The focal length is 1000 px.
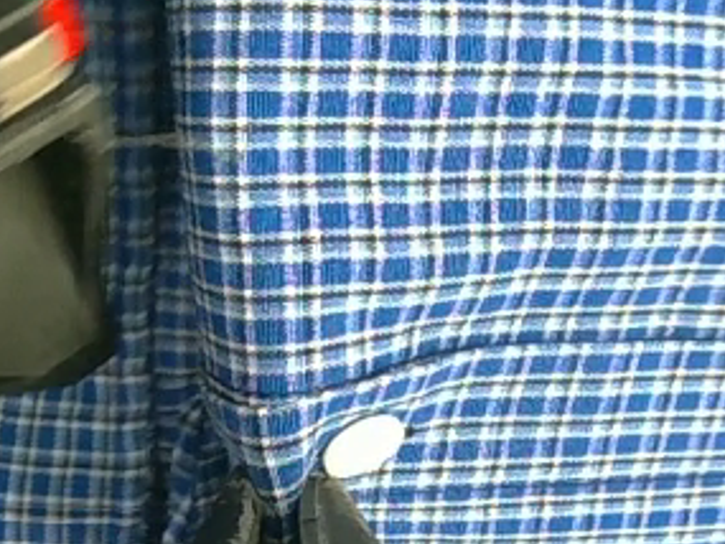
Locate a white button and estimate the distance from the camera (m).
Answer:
(365, 441), 0.154 m

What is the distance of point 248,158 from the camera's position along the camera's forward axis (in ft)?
0.463

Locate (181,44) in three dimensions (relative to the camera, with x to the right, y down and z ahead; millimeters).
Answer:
(-25, -32, 142)

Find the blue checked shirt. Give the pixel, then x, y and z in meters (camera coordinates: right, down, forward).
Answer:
[614, 138], at (0.038, -0.020, 0.158)

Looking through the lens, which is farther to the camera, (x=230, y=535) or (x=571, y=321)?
(x=571, y=321)

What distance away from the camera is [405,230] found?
0.149 m

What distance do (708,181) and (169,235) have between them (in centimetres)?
8.7

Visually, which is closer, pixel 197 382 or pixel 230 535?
pixel 230 535

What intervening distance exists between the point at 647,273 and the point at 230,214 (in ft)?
0.224

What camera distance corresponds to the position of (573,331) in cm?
16.4

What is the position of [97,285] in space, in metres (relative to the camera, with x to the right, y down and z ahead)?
(-0.042, 0.002, 0.158)

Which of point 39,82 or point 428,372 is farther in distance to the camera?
point 428,372

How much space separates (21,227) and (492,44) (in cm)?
7.3

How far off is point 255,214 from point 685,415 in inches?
3.25

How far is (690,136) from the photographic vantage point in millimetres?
162

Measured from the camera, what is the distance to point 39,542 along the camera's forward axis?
0.180 meters

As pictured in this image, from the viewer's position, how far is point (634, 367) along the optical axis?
0.168 m

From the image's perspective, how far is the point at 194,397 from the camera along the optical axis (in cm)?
16.9

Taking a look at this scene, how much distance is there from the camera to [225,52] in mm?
141
